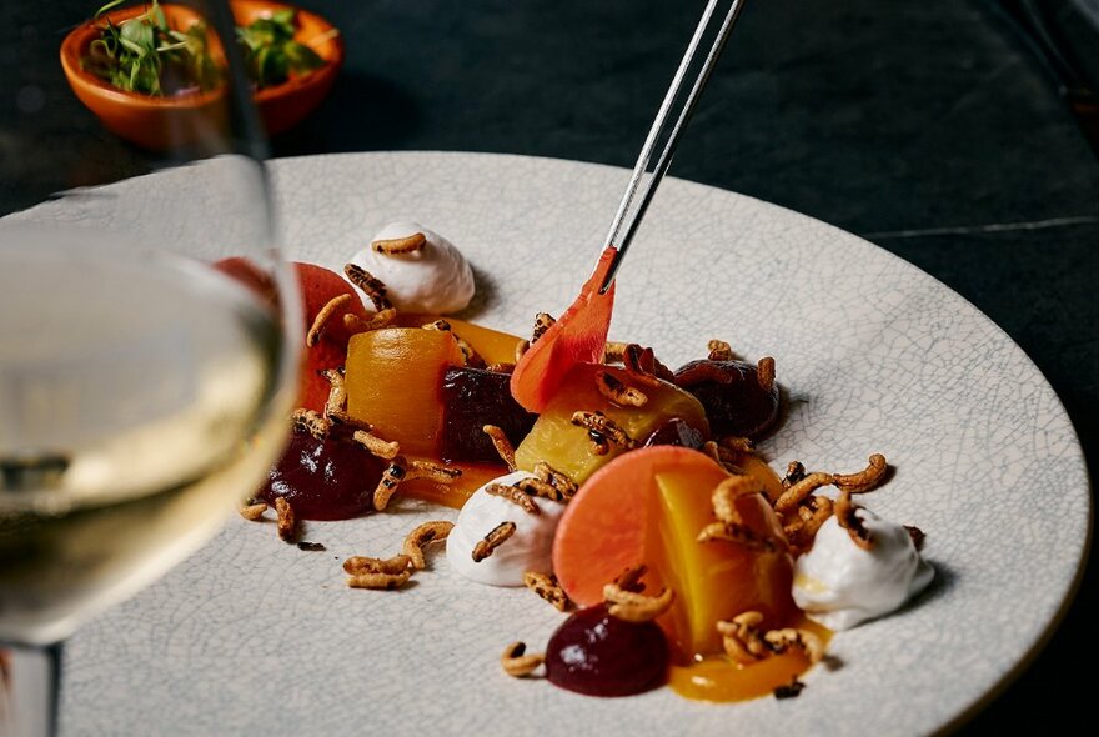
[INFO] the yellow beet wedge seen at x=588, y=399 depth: 38.0 centimetres
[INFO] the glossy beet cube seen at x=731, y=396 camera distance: 39.6 centimetres
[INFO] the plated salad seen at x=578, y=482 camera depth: 37.0 centimetres
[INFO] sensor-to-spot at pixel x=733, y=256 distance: 44.4 centimetres
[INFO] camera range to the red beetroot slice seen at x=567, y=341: 38.3 centimetres
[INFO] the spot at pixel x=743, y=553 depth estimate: 34.7 centimetres
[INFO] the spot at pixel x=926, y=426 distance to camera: 38.8 centimetres
